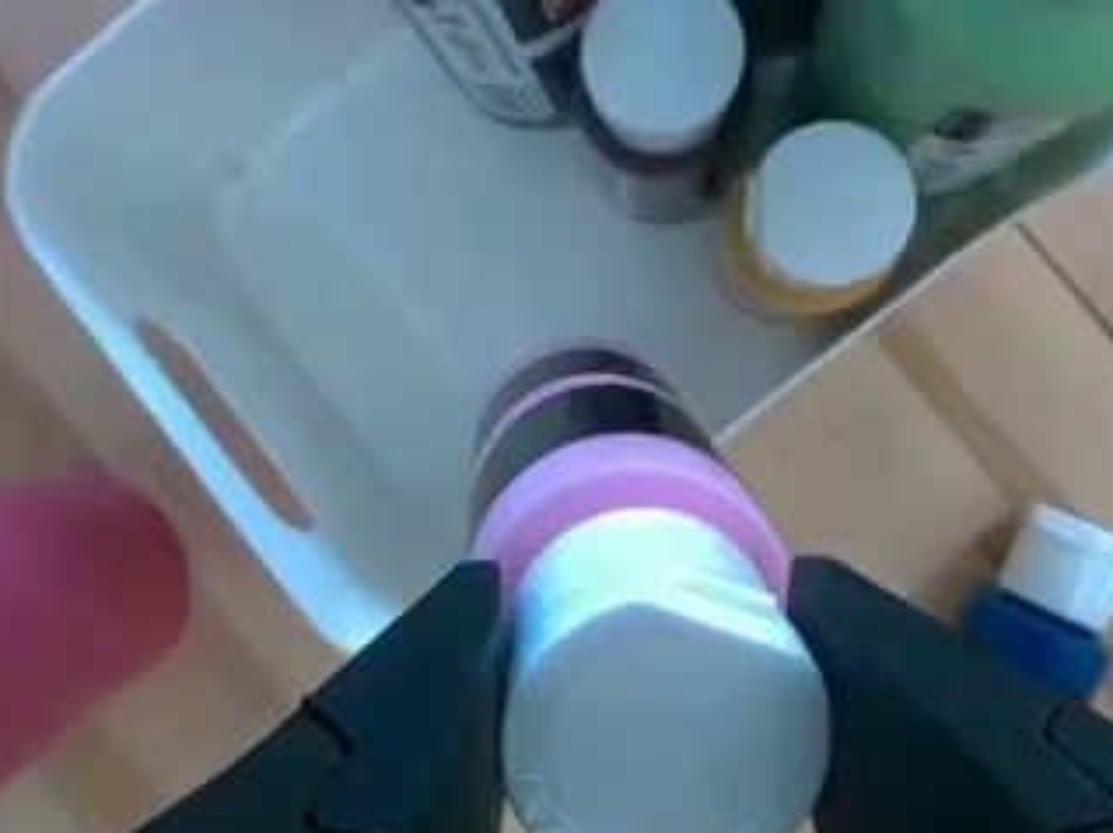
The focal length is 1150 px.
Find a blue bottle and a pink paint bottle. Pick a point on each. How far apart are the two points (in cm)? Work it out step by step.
Blue bottle: pixel (1058, 593), depth ≈ 25.7 cm
Pink paint bottle: pixel (624, 509), depth ≈ 10.2 cm
Difference across the image ≈ 11.1 cm
Depth difference = 25.7 - 10.2 = 15.5 cm
Total distance = √(difference across the image² + depth difference²) = √(11.1² + 15.5²) = 19.1 cm
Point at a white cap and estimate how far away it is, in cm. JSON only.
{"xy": [659, 722], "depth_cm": 8.7}
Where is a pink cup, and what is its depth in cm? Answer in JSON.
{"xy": [29, 638], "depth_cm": 22.3}
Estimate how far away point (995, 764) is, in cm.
6.8
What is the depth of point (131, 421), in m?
0.306
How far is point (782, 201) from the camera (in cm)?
18.4
